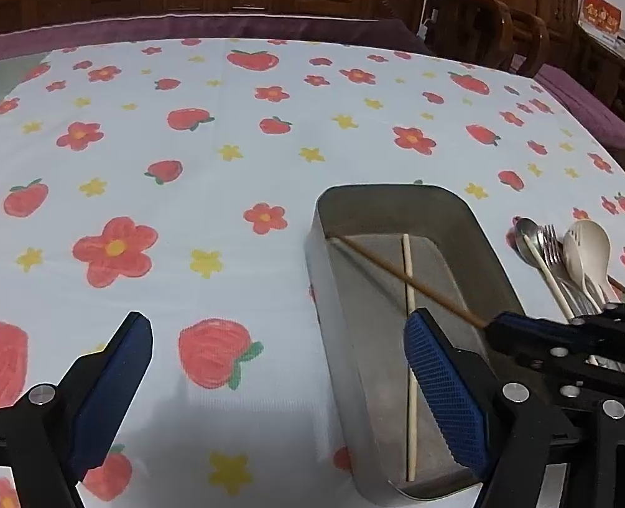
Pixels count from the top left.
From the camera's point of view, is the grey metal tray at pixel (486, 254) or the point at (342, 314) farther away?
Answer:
grey metal tray at pixel (486, 254)
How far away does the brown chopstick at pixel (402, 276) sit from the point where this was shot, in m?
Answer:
0.277
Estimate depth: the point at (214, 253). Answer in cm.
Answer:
28.4
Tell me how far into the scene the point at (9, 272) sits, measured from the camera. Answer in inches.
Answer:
9.3
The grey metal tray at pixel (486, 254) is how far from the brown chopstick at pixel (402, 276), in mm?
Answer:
64
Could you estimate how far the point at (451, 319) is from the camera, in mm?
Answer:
274
